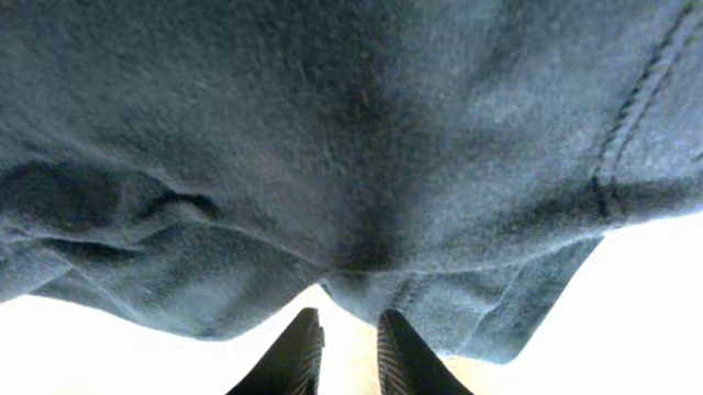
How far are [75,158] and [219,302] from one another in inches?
2.67

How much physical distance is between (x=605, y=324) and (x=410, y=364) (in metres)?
0.10

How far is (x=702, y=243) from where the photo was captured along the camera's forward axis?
0.10 m

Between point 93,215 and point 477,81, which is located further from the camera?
point 93,215

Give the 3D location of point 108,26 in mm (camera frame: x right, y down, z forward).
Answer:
(-55, -39, 81)

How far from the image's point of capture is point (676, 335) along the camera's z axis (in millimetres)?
118

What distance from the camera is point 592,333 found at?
12.5cm

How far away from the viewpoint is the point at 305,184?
0.339 feet

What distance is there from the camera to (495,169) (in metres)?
0.10

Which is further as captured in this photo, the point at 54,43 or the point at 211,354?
the point at 211,354

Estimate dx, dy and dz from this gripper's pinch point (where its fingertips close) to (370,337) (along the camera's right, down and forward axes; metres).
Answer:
(0.009, 0.023, 0.052)

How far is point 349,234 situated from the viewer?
0.362 feet

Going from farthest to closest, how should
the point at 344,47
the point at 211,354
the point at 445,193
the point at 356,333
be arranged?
the point at 211,354
the point at 356,333
the point at 445,193
the point at 344,47

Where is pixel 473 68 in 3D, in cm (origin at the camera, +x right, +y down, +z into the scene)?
(2.8, -2.9, 8.0)

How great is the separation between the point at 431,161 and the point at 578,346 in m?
0.10

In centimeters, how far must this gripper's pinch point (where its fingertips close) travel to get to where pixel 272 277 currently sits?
4.4

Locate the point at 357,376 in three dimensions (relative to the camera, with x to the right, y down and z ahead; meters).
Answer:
(0.004, 0.086, 0.168)

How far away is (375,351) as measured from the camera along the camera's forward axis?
0.15 m

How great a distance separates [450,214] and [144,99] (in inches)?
3.48

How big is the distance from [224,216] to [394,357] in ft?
0.23

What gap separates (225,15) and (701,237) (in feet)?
0.44

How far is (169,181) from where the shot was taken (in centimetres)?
10.7

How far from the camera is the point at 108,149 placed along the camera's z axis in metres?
0.10

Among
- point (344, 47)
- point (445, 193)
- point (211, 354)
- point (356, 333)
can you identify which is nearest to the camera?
point (344, 47)

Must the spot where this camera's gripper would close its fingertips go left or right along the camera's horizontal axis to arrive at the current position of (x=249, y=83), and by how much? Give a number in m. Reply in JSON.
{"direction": "left", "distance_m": 0.024}

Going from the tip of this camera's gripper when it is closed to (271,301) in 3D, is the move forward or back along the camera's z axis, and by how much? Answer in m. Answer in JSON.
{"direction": "forward", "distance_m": 0.040}

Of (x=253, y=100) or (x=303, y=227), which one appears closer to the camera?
(x=253, y=100)
